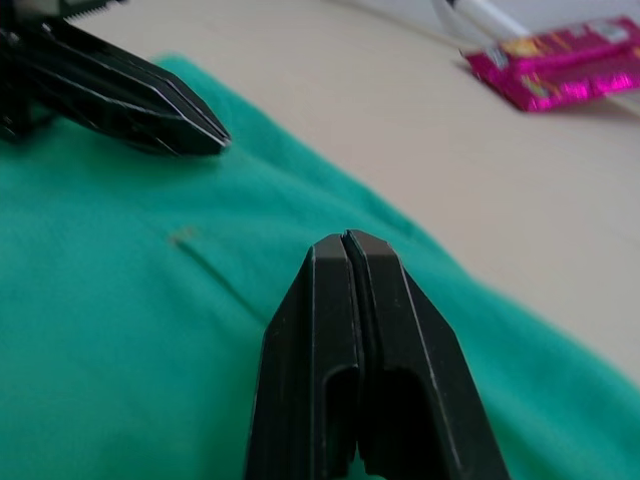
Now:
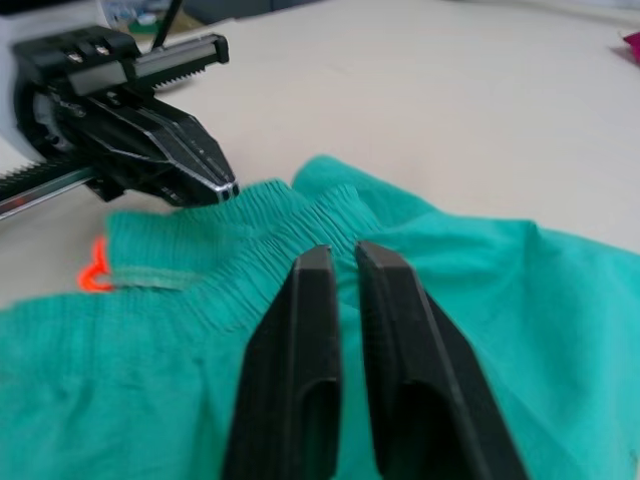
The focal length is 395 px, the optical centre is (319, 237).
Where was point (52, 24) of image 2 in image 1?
out of view
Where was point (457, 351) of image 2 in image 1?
on the gripper
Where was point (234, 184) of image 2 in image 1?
moved
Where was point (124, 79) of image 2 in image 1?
moved
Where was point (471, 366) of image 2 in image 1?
on the gripper
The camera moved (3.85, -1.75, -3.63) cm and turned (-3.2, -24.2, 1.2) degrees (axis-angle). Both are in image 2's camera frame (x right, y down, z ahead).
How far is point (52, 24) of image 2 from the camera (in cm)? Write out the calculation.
Same point in image 1: out of view, so can't triangulate
Depth ≈ 16.5 cm
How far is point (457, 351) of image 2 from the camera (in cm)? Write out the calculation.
Same point in image 1: it moves with the camera, so can't triangulate
Depth ≈ 6.4 cm
